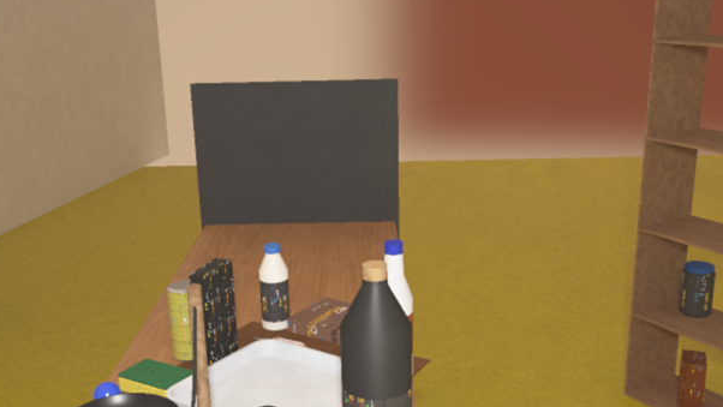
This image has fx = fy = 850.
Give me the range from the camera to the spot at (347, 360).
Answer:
1.01m from the camera.
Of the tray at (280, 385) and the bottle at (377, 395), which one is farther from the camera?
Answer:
The tray is further away.
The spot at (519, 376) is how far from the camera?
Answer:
2.71m or so.
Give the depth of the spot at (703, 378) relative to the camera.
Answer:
Its depth is about 2.39m.
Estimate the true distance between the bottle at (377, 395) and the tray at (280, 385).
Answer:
About 0.40m, straight-line.
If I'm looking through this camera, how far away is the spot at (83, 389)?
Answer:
2.67m, roughly.
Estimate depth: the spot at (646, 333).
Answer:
It's 2.56m away.
